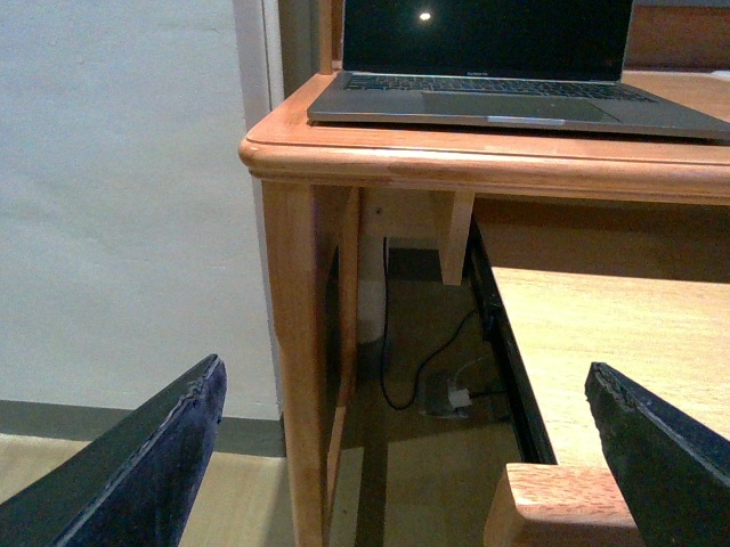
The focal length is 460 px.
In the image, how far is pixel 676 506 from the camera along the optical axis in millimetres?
76

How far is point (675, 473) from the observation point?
0.076m

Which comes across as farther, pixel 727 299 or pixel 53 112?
pixel 53 112

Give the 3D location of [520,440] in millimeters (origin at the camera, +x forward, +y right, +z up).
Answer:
(213, 73, -76)

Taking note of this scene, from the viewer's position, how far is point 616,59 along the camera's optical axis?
490 millimetres

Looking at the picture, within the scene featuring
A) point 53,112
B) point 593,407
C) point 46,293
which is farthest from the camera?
point 46,293

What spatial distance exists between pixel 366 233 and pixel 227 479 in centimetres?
56.9

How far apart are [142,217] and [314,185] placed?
466mm

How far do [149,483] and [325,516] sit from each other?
22.86 inches

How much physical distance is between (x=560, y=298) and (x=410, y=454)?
777mm

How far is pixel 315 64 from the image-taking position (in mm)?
581

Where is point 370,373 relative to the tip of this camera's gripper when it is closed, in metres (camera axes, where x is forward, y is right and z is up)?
(1.024, 0.005, -0.209)

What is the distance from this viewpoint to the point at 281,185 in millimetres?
306

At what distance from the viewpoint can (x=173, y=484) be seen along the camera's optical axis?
0.079 meters

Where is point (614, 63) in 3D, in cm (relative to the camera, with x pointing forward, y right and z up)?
(49.2, 27.2, 23.7)

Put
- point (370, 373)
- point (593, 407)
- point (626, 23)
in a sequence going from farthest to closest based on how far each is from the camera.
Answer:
point (370, 373) → point (626, 23) → point (593, 407)

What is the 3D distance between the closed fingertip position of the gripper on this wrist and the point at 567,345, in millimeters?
185

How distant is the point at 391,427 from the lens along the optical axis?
103.5 cm

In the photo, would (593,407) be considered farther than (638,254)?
No

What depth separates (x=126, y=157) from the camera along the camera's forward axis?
619 millimetres

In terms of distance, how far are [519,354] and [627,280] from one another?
5.11 inches

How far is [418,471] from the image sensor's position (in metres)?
0.947

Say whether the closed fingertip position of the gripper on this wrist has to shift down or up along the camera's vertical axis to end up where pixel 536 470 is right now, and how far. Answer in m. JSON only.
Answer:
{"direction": "down", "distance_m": 0.047}

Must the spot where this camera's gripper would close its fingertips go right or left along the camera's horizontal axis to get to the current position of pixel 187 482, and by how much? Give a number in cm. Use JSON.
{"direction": "left", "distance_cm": 4.2}

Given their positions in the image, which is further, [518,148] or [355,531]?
[355,531]

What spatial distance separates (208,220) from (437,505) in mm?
680

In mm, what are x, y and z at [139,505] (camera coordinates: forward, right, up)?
(69, -35, -35)
